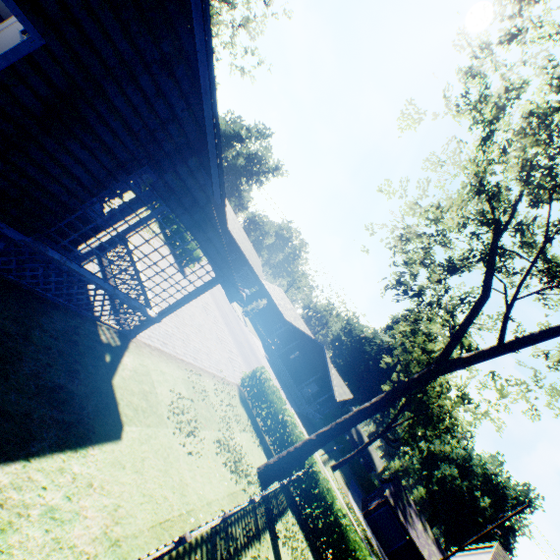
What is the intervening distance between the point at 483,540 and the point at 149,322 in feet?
263

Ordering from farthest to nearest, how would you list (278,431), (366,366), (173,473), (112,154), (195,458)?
(366,366)
(278,431)
(195,458)
(173,473)
(112,154)

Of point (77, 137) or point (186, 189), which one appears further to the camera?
point (186, 189)

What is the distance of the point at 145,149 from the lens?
5.57 meters

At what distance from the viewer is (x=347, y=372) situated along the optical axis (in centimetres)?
6097

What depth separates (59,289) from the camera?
295 inches

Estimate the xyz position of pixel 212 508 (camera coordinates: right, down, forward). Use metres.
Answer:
(-1.79, 6.05, 8.10)

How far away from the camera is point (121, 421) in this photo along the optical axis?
6765 millimetres

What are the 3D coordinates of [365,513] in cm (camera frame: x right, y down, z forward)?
(964, 2641, 3514)

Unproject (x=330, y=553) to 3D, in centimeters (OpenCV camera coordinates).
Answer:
(218, 1195, 1347)

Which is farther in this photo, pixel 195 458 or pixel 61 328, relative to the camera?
pixel 195 458

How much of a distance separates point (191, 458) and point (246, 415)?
761 centimetres

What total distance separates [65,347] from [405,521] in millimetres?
40784

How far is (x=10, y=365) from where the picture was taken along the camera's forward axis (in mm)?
5036

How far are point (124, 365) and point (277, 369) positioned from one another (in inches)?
1236

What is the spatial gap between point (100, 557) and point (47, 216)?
5605 mm

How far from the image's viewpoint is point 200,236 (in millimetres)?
7074

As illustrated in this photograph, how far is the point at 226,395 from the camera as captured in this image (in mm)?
14778

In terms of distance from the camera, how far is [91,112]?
15.6 feet

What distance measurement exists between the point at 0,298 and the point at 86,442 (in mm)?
3124

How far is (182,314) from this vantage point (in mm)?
15769

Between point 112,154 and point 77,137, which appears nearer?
point 77,137

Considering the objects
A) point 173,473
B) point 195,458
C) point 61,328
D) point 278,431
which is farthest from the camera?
point 278,431
